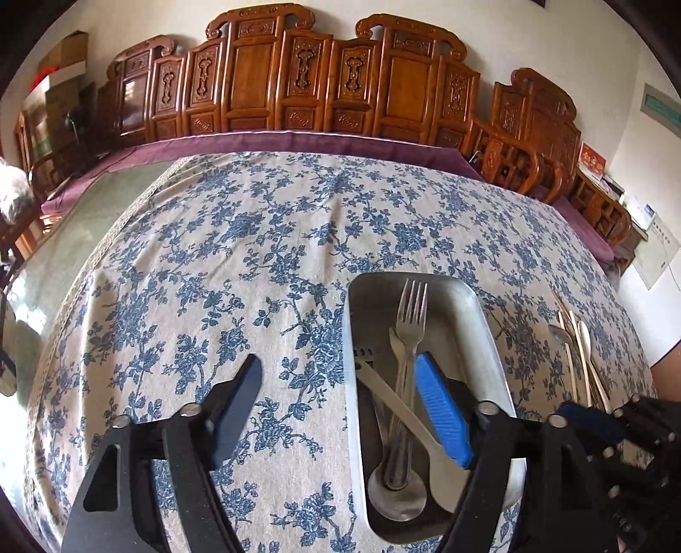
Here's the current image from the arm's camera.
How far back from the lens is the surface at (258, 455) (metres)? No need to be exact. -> The z-distance from the camera to the surface at (258, 455) is 0.16 metres.
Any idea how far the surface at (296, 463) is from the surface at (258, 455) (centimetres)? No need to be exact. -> distance from the surface at (296, 463) to the surface at (258, 455) is roughly 3 centimetres
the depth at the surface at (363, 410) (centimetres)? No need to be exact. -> The distance between the lens and the surface at (363, 410) is 20 centimetres.
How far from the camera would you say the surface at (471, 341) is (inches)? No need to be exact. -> The surface at (471, 341) is at a depth of 9 inches.
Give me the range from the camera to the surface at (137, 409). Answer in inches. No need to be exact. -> Relative to the camera, the surface at (137, 409) sits at a depth of 6 inches.
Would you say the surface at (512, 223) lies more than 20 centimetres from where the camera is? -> Yes.
